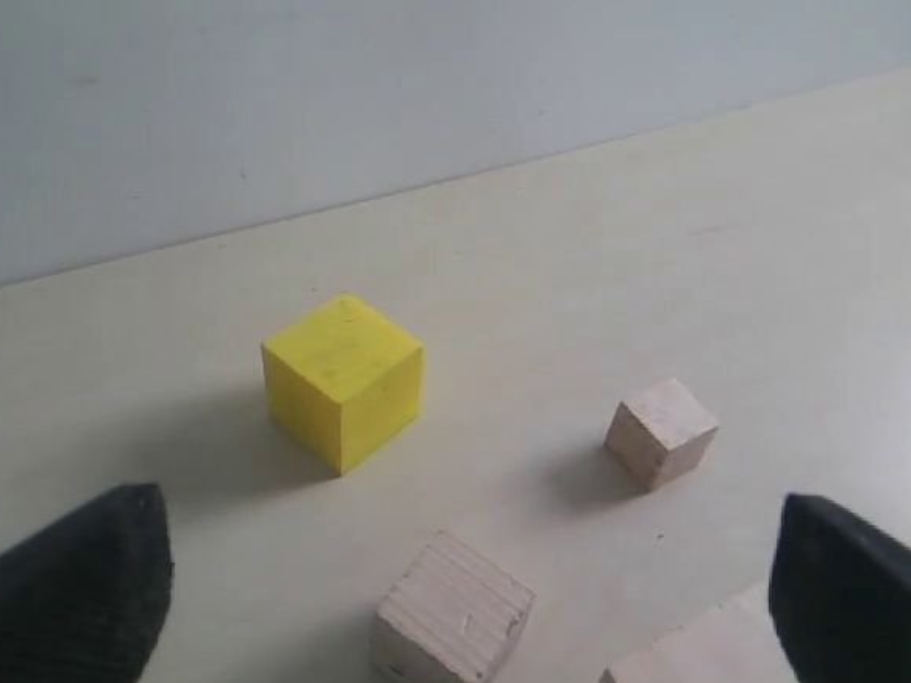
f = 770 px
Q: lateral offset of the yellow cube from the end effector's fingertips.
6.7 centimeters to the left, more or less.
Would the yellow cube remain out ahead of the end effector after it moves 12 centimeters forward?
Yes
